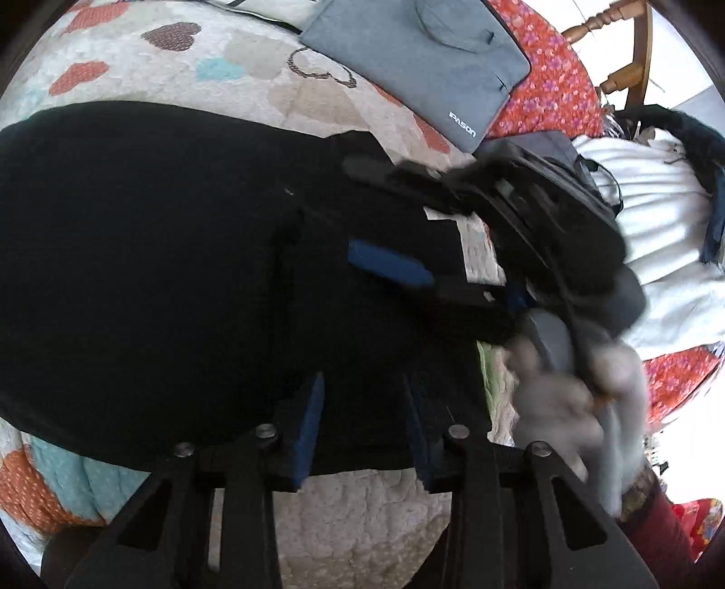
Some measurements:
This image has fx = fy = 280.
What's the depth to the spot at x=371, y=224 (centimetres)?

18.5 cm

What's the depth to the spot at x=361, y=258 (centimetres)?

16.7 cm

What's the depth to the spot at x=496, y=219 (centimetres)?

10.9 cm

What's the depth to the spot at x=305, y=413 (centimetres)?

8.9 cm

